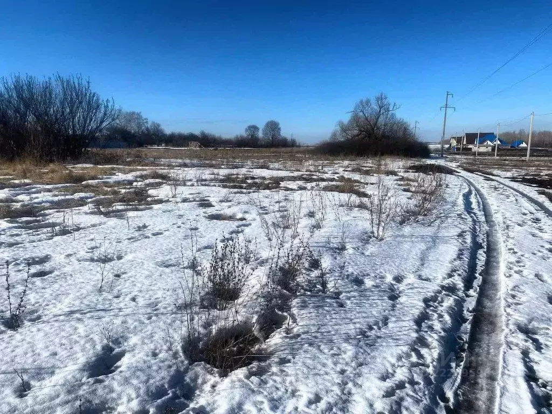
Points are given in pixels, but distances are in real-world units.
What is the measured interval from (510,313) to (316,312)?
1947mm

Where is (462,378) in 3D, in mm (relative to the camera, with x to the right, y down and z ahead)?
(1390, 1282, 2555)

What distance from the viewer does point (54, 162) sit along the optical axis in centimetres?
1969

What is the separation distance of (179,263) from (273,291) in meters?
1.48

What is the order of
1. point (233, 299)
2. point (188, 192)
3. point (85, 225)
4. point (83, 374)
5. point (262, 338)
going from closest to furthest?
point (83, 374) < point (262, 338) < point (233, 299) < point (85, 225) < point (188, 192)

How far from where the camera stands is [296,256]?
14.2ft

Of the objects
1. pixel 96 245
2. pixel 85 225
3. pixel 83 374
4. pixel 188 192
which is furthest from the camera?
pixel 188 192

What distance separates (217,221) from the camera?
6.97m

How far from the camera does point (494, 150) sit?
7575 centimetres

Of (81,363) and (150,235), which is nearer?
(81,363)

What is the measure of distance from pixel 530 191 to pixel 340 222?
966cm

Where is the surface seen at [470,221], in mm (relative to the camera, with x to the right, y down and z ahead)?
(4242, 311, 7449)

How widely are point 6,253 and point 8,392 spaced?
3.14 m

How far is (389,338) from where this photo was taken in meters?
2.98

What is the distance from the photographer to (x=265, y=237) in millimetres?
5863

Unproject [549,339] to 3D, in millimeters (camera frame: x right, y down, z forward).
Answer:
(2381, 1154, 2984)

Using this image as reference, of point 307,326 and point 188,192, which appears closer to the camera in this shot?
point 307,326

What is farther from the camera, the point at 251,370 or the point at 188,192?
the point at 188,192

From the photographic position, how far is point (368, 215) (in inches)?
299

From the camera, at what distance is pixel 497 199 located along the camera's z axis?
1072 centimetres

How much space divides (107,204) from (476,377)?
27.1 ft

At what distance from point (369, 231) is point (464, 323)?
3.12 meters

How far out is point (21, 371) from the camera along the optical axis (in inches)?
92.5
